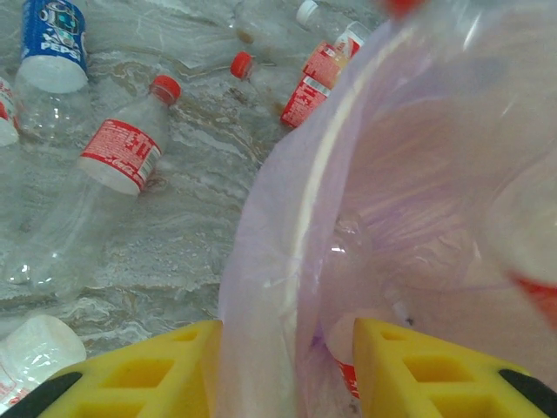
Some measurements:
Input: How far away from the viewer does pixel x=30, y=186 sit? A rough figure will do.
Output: Approximately 0.33 metres.
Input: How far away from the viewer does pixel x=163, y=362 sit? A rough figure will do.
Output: Approximately 0.07 metres.
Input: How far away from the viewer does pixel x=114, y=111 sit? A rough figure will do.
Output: Approximately 0.38 metres.
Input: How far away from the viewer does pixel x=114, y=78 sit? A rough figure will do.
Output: Approximately 0.40 metres.
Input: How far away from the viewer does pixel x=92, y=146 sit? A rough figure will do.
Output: Approximately 0.31 metres.
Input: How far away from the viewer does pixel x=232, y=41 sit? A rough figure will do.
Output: Approximately 0.46 metres.
